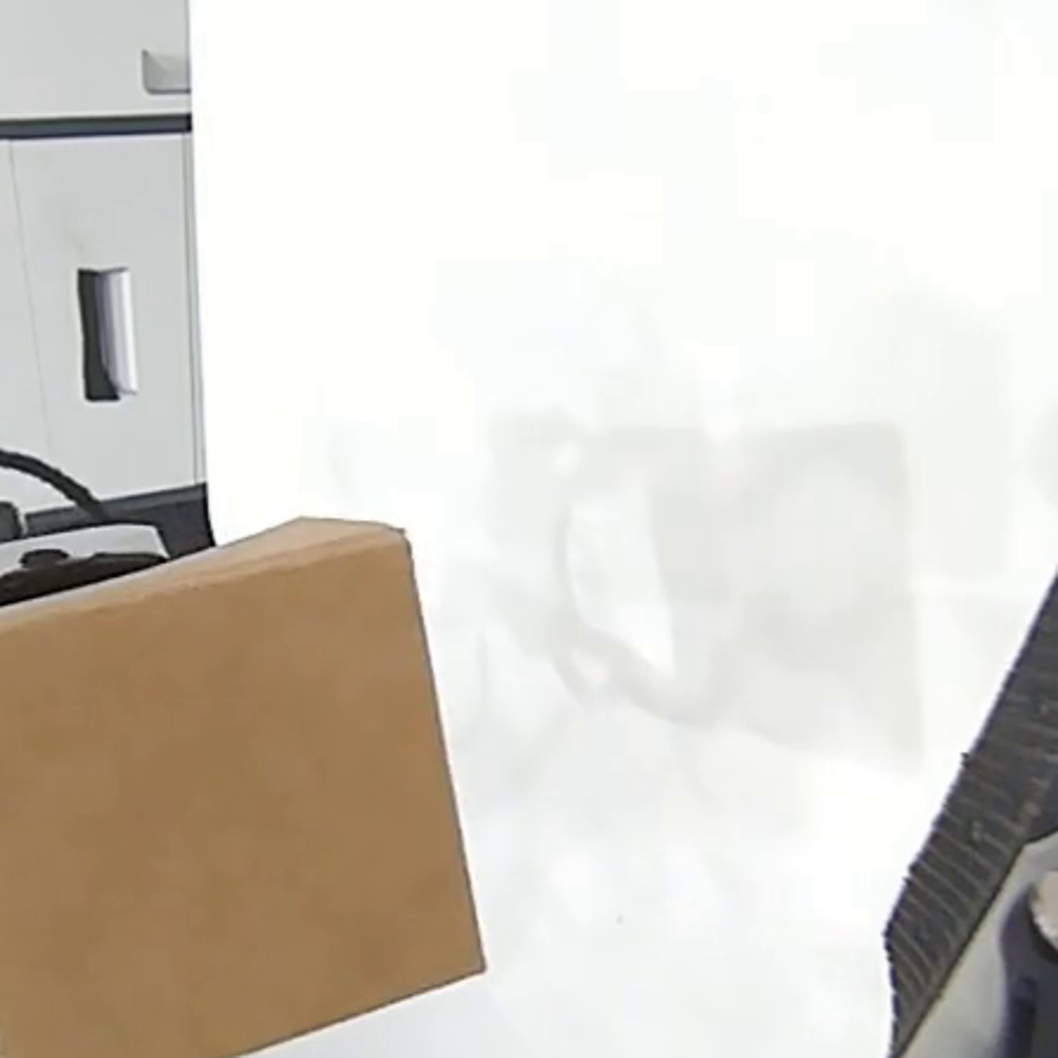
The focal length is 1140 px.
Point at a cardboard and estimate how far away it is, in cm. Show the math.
Location: (197, 786)
Endpoints: (134, 575), (269, 1044)
Size in the image = √((269 - 134)² + (1044 - 575)²) = 488 px
Physical size ≈ 8.2 cm
Distance from the camera = focal length × physical size / size in the image = 1140 × 8.2 / 488 = 19.2 cm
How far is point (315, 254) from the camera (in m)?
0.524
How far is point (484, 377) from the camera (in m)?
0.410
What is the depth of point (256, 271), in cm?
59.8
